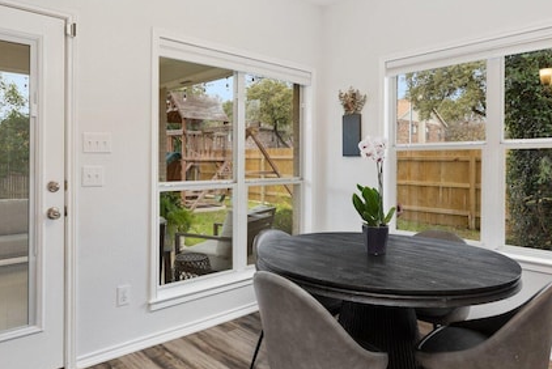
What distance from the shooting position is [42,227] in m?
2.16

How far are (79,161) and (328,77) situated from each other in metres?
2.35

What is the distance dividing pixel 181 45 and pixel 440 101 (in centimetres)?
199

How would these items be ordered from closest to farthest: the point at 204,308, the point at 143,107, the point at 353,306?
1. the point at 353,306
2. the point at 143,107
3. the point at 204,308

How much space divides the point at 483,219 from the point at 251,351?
1840mm

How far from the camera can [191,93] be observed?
2.94 meters

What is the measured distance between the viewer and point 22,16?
203cm

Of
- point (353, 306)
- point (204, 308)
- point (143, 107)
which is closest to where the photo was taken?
point (353, 306)

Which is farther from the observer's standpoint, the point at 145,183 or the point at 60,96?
the point at 145,183

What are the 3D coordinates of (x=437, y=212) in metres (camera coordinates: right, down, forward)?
(1.23, 0.21, 3.24)

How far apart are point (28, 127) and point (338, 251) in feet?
5.83

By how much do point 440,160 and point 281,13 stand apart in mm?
1742

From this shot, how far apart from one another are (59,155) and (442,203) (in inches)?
106

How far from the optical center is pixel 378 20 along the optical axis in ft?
11.0

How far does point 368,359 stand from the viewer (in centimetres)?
155

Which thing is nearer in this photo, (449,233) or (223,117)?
(449,233)

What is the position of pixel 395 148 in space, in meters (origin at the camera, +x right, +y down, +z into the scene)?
(0.97, -0.30, 3.41)

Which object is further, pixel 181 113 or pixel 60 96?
pixel 181 113

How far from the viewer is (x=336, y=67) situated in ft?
12.1

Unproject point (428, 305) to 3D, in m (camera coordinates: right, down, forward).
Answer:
(0.53, 0.43, 1.50)

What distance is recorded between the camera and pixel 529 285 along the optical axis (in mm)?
2749

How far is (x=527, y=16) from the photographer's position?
263 cm

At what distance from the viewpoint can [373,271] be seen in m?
1.74
